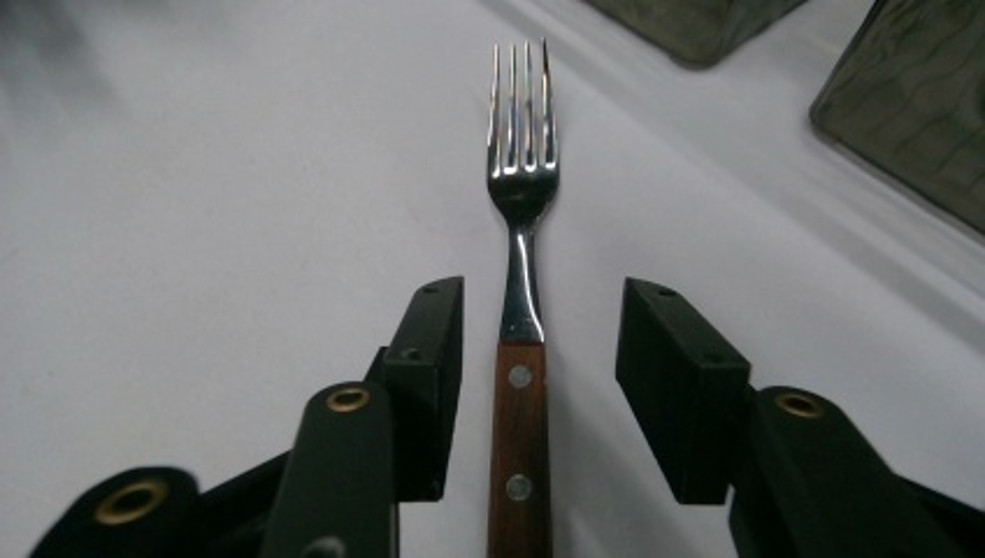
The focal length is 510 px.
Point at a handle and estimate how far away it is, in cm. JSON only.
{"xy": [521, 456], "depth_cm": 12.1}
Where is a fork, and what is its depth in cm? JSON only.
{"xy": [521, 180], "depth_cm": 16.7}
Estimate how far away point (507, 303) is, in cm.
14.6
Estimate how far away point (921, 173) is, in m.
0.144
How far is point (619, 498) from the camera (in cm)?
12.1
